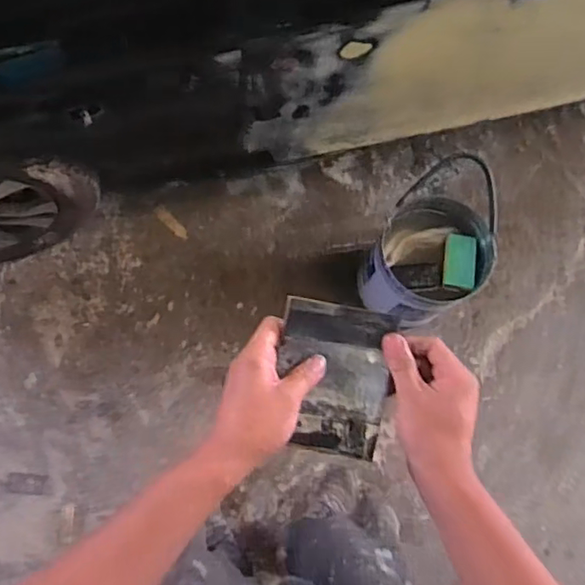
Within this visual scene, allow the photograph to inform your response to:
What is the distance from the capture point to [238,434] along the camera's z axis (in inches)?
19.10

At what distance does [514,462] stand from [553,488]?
11.5 cm

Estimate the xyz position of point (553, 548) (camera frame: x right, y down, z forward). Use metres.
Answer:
(0.694, 0.686, 1.671)

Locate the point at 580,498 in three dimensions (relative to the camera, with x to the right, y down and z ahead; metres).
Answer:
(0.778, 0.560, 1.694)

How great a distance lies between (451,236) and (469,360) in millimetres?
457

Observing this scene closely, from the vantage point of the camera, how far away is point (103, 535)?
1.468 feet

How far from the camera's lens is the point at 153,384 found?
157.7 cm

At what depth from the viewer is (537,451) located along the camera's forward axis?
67.88 inches

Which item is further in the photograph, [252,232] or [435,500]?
[252,232]

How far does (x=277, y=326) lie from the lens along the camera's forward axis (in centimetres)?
54.5

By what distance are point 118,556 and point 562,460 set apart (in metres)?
1.57

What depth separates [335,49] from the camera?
3.553 feet

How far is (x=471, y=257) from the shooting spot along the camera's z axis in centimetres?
149.2

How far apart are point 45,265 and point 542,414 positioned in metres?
1.50

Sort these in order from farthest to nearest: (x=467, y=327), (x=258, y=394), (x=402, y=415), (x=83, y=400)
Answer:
1. (x=467, y=327)
2. (x=83, y=400)
3. (x=402, y=415)
4. (x=258, y=394)

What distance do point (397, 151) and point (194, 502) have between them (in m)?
1.58

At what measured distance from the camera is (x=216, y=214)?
171.8 centimetres

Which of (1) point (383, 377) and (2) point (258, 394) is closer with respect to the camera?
(2) point (258, 394)

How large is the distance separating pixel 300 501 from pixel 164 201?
0.93 meters

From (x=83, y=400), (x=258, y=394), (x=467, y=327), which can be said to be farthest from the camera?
(x=467, y=327)

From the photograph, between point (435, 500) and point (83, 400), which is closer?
point (435, 500)

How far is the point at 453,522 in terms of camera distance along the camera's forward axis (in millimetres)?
518

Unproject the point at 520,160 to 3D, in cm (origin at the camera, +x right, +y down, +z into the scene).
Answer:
(71.4, -42.1, 189.3)
